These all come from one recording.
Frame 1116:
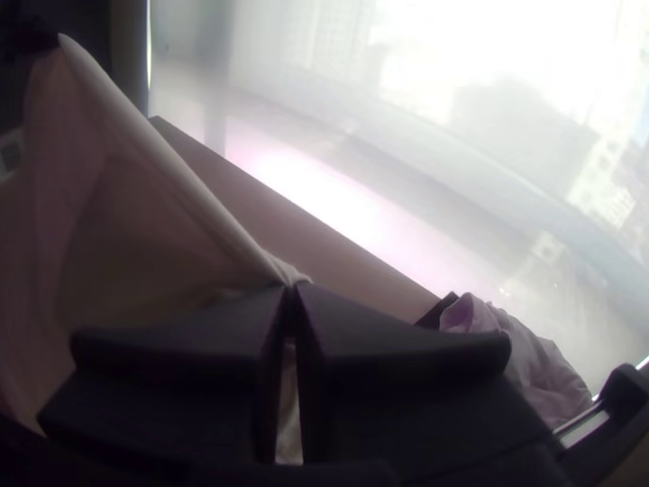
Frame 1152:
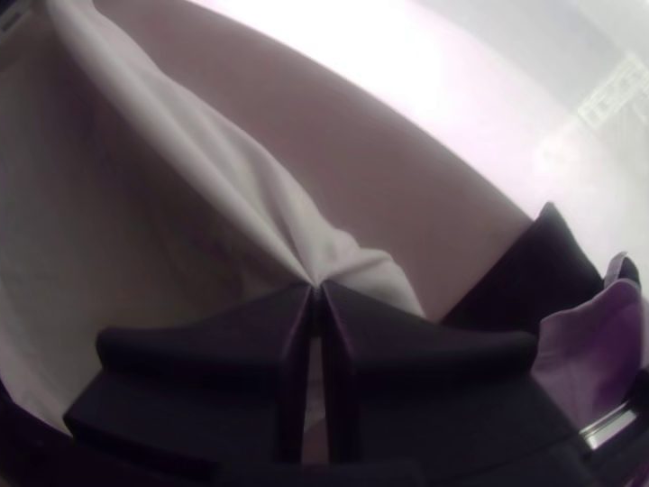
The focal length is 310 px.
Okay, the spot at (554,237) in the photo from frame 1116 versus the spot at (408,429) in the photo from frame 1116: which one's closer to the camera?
spot at (408,429) in the photo from frame 1116
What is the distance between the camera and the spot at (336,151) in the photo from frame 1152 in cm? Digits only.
21.7
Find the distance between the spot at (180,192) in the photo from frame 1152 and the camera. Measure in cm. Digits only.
18.2
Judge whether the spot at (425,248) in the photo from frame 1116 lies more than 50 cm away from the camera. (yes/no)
yes
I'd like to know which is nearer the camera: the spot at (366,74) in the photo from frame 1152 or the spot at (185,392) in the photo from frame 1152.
spot at (185,392) in the photo from frame 1152
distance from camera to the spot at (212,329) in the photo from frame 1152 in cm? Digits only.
5.4
